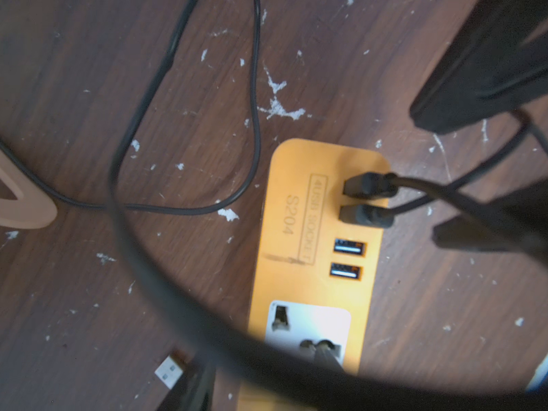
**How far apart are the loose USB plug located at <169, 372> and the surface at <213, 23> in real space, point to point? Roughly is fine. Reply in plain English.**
Approximately 7 in.

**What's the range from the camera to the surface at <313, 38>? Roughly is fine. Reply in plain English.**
Estimated at 5 in.

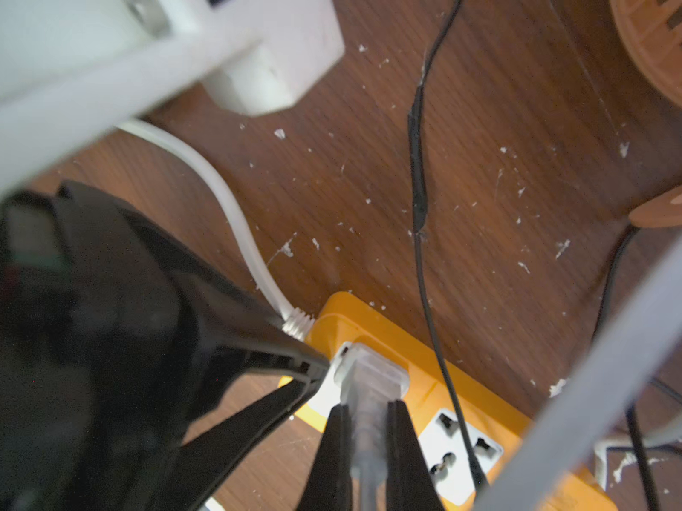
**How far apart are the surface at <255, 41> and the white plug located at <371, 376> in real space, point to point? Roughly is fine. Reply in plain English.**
Approximately 4 in.

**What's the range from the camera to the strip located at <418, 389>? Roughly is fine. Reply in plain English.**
Estimated at 5 in.

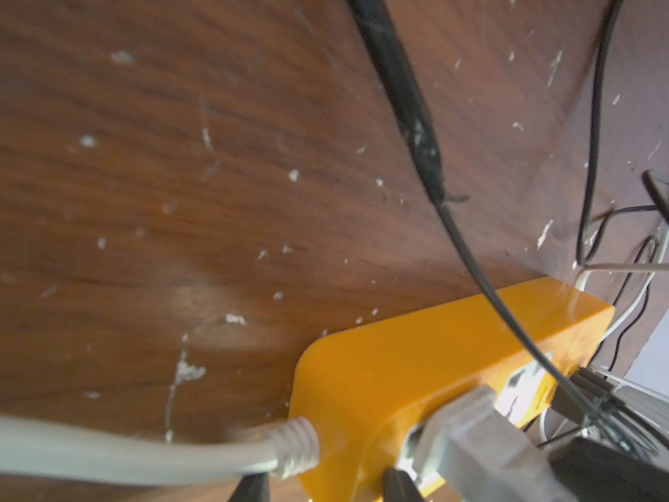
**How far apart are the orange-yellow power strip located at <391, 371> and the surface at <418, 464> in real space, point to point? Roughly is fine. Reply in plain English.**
Approximately 1 in.

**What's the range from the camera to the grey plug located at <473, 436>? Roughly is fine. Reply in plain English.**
Estimated at 4 in.

